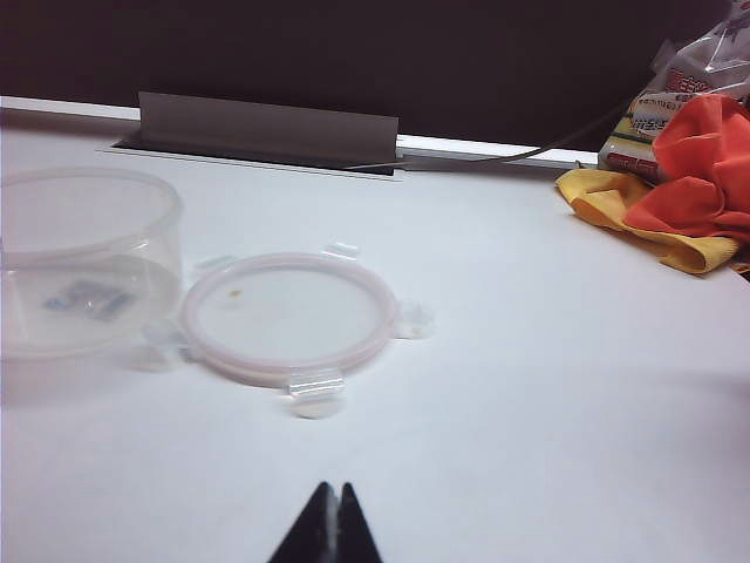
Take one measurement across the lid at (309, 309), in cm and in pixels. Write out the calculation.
Physical span ~ 15.6 cm
Endpoints: (189, 340), (390, 290)
Span in pixels = sqrt((390 - 189)**2 + (340 - 290)**2) = 207 px
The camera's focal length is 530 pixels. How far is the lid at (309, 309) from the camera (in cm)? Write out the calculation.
Distance = focal length * physical span / span in pixels = 530 * 15.6 / 207 = 39.9 cm
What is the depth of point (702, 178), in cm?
56.7
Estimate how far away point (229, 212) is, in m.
0.556
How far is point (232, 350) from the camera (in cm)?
35.5
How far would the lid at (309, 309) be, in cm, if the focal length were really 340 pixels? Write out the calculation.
Distance = focal length * physical span / span in pixels = 340 * 15.6 / 207 = 25.6 cm
